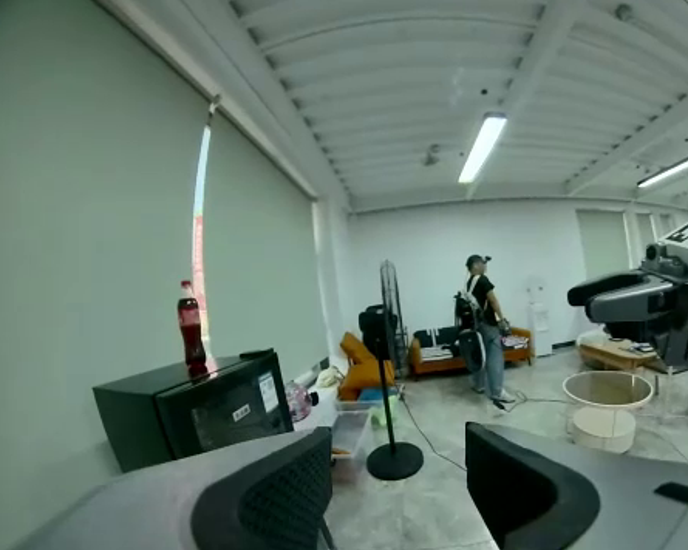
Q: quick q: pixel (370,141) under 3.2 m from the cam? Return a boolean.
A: True
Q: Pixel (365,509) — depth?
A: 0.93 m
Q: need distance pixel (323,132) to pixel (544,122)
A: 2.32 m
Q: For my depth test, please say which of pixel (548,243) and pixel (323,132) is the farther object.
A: Pixel (548,243)
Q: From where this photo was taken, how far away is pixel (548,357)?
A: 2.48 m
